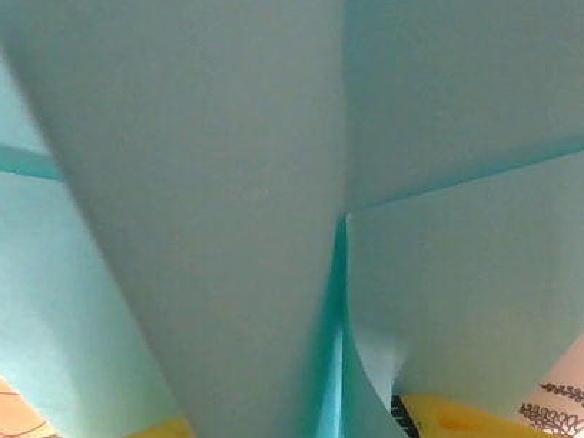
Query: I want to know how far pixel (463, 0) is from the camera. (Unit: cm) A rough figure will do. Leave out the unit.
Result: 7
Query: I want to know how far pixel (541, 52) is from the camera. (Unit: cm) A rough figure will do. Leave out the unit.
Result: 7
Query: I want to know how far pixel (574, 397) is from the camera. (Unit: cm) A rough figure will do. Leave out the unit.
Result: 9
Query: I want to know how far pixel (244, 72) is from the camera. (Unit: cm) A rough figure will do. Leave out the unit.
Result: 6
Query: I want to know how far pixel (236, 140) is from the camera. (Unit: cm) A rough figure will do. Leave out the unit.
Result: 6
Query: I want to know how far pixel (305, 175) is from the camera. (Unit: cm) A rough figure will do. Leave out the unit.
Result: 7
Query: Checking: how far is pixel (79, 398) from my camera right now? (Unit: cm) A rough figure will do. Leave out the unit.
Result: 9
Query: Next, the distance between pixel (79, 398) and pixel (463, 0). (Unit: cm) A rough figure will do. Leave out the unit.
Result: 8
